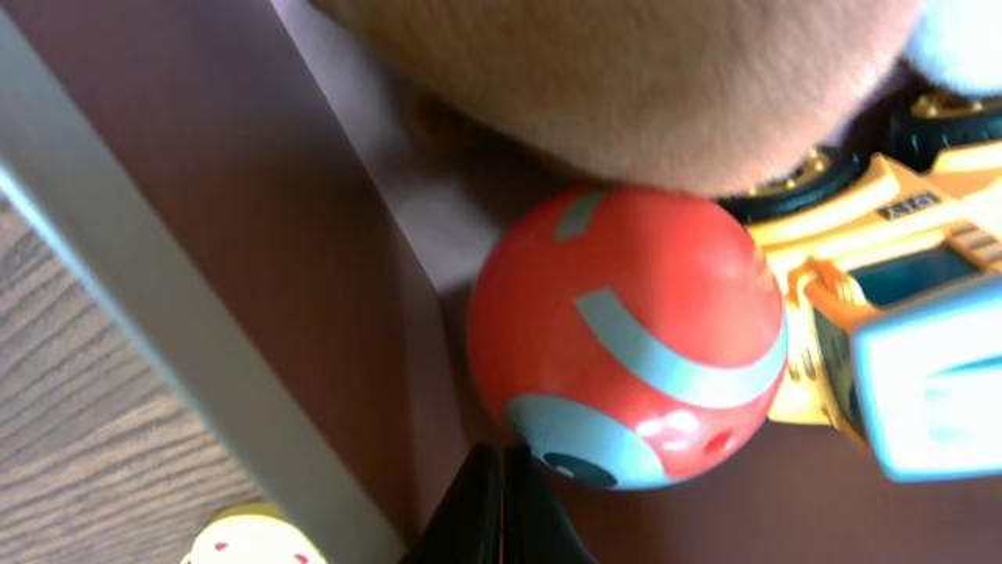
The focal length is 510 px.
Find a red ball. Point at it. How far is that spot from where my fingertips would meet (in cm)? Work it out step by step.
Where the fingertips would meet: pixel (499, 463), depth ≈ 9.5 cm
Red ball: pixel (628, 336), depth ≈ 7.7 cm
Ahead = object depth - fingertip depth = 7.7 - 9.5 = -1.8 cm
Right of the fingertips ≈ 2.0 cm
Down from the fingertips ≈ -2.6 cm
Distance = sqrt(ahead^2 + right^2 + down^2) = sqrt((-1.8)^2 + 2.0^2 + (-2.6)^2) = 3.7 cm
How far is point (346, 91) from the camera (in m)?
0.125
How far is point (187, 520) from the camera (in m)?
0.191
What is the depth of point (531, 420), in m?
0.086
